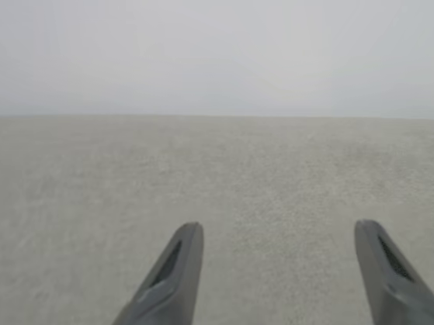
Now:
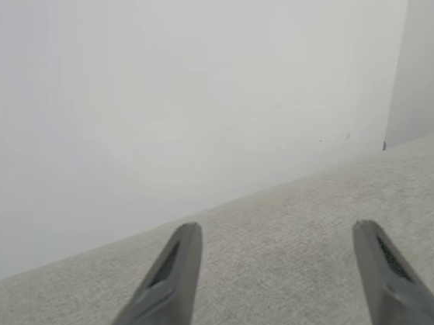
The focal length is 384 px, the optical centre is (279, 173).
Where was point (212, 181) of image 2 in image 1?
[299, 96]
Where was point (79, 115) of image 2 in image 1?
[225, 20]
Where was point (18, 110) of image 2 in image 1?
[191, 6]
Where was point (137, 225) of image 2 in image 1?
[239, 109]
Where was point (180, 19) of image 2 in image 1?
out of view
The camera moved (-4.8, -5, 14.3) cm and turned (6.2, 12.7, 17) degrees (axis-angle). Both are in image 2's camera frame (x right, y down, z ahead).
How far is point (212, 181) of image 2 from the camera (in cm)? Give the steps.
Match in image 1: (299, 96)
Lens distortion: small
Corrected for the turn = (299, 96) rotated by (-6.2, -12.7, -17) degrees = (197, 147)
Parallax in y = 147 - 181 = -34 px
Pixels from centre = 147 - 173 = -26 px
Depth = (focal length × move down - pixels from centre × move ahead) / parallax = (384 × (-5) - (-26) × 14.3) / (-34) = (-1920 - (-371.8)) / (-34) = -1548.2 / (-34) = 45.5 cm
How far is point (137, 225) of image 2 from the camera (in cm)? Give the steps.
Match in image 1: (239, 109)
Lens distortion: small
Corrected for the turn = (239, 109) rotated by (-6.2, -12.7, -17) degrees = (140, 176)
Parallax in y = 176 - 225 = -49 px
Pixels from centre = 176 - 173 = 3 px
Depth = (focal length × move down - pixels from centre × move ahead) / parallax = (384 × (-5) - 3 × 14.3) / (-49) = (-1920 - 42.9) / (-49) = -1962.9 / (-49) = 40.1 cm
